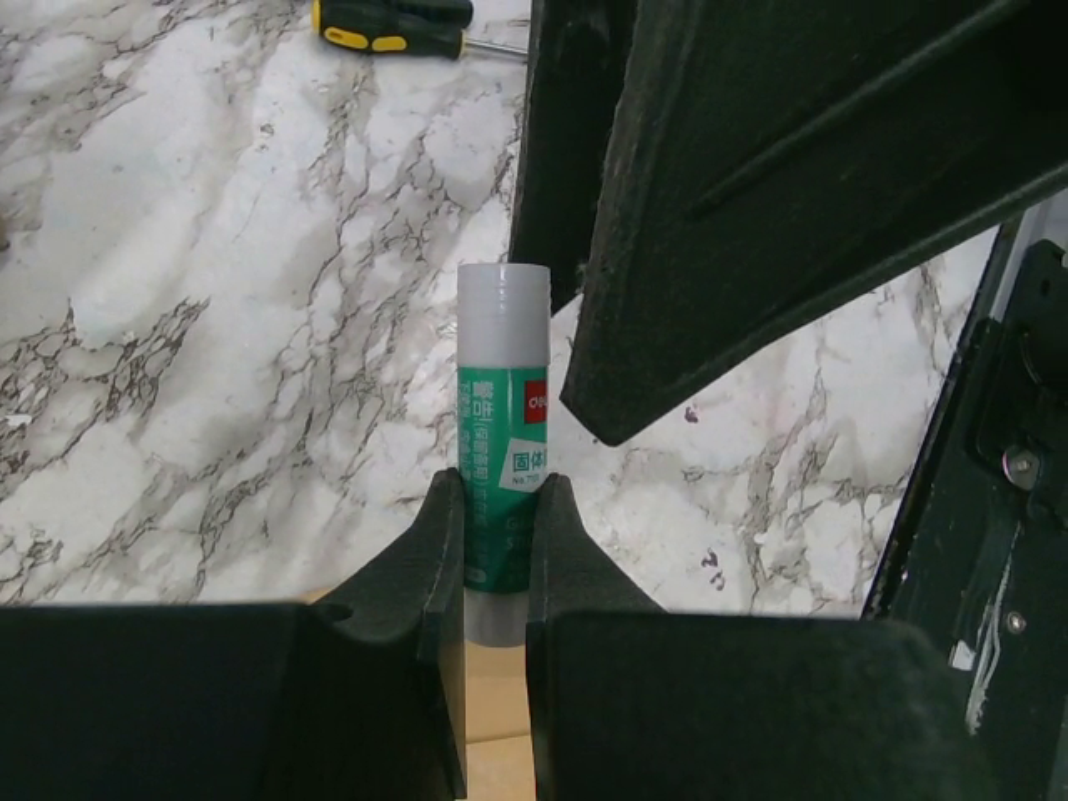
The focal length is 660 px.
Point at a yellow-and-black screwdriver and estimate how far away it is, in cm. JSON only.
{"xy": [364, 25], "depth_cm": 35.9}
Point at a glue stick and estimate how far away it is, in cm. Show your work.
Pixel: (503, 337)
Endpoints: (460, 454), (547, 456)
Apparent size = √((547 − 460)² + (456 − 454)²) = 87 px
Actual size ≈ 1.8 cm
Distance from the camera = focal length × actual size / apparent size = 660 × 1.8 / 87 = 13.7 cm
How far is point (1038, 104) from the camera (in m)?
0.083
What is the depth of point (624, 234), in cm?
8.7
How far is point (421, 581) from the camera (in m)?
0.086
